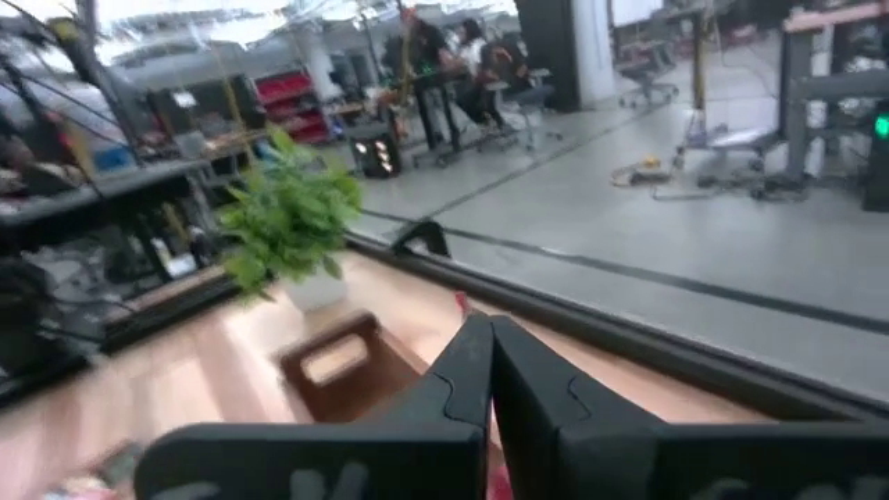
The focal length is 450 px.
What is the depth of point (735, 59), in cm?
309.3
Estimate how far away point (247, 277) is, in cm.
42.6
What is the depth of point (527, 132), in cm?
476.1
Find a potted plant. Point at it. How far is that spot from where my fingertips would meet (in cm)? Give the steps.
Where the fingertips would meet: at (490, 329), depth ≈ 10.9 cm
Potted plant: at (292, 210), depth ≈ 43.2 cm
Ahead = object depth − fingertip depth = 43.2 − 10.9 = 32.3 cm
Right of the fingertips ≈ -15.8 cm
Down from the fingertips ≈ -5.9 cm
Straight-line distance = √(ahead² + right² + down²) = √(32.3² + (-15.8)² + (-5.9)²) = 36.4 cm
